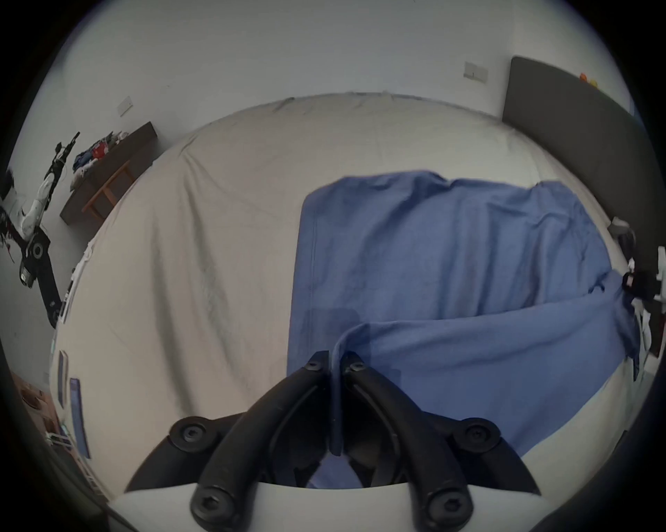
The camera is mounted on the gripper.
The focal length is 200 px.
I'm trying to tell which is farther from the camera, the surface at (392, 132) or the surface at (401, 253). Return JSON. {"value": "surface at (392, 132)"}
What's the depth to the surface at (199, 255) in mm? Return JSON. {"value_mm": 210}
Depth estimate for the surface at (229, 319), please. Report lengths in mm. Return JSON. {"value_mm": 162}
How much deeper does the surface at (215, 222) sit in the image than the surface at (335, 298) in mm? Return JSON. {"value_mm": 84}
